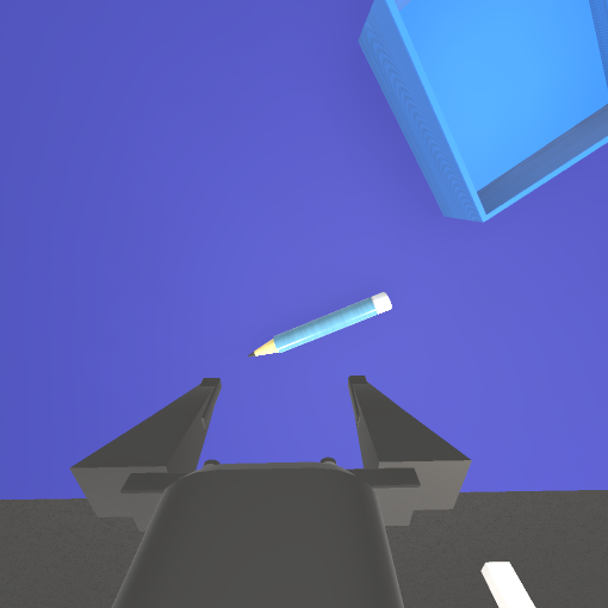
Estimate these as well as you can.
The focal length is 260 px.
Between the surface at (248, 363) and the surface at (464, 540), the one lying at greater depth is the surface at (464, 540).
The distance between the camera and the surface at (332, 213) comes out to 7 inches.
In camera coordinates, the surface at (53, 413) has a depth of 9 inches.
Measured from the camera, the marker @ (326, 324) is 7 inches away.
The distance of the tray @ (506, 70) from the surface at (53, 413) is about 16 inches.
